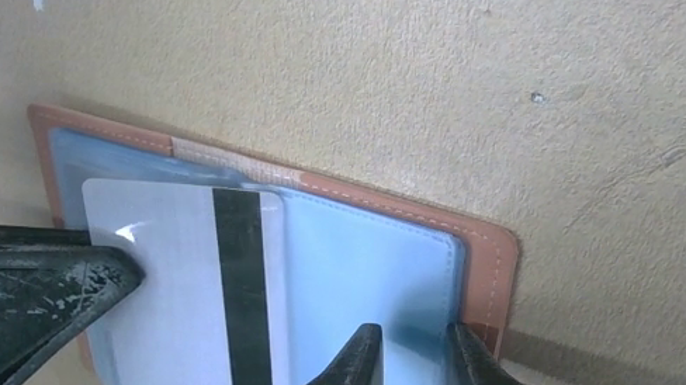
How far left or right should I steer the arm to line up with the white credit card at pixel (198, 325)?
A: left by 63 millimeters
B: right by 63 millimeters
A
How far from the camera would you say the white credit card at pixel (198, 325) is?
A: 42 millimeters
B: 87 millimeters
C: 370 millimeters
D: 180 millimeters
D
